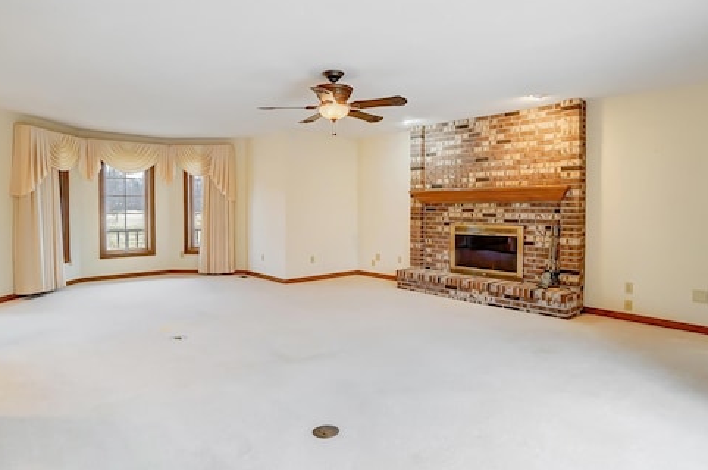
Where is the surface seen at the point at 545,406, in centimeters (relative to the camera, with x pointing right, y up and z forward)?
(114, -101, 285)

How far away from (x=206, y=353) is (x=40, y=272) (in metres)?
3.56

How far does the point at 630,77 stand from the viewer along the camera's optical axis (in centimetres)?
413

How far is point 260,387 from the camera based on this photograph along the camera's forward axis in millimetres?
3166

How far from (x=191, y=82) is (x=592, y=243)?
4439 mm

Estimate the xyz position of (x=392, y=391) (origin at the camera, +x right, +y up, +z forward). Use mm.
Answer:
(250, -998, 3079)

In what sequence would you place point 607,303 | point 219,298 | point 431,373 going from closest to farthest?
point 431,373 → point 607,303 → point 219,298

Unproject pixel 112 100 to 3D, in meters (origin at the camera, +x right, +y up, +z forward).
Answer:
(-2.60, 1.45, 5.12)

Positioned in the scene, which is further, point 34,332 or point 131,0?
point 34,332

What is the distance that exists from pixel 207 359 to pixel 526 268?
12.4 ft

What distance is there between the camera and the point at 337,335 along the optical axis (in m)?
4.38

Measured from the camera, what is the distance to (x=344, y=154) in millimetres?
7752

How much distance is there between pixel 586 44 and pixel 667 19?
53cm

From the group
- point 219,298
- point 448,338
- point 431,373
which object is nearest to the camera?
point 431,373

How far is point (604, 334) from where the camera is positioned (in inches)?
173

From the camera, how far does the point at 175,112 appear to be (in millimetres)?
5728

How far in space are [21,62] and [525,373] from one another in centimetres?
452

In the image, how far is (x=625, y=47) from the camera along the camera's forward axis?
3.36 metres

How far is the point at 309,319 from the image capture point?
196 inches

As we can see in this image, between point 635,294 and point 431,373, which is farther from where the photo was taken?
point 635,294

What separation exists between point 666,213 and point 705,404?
2.39 meters

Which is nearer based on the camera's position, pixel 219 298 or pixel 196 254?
pixel 219 298

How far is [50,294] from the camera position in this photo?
6235 mm
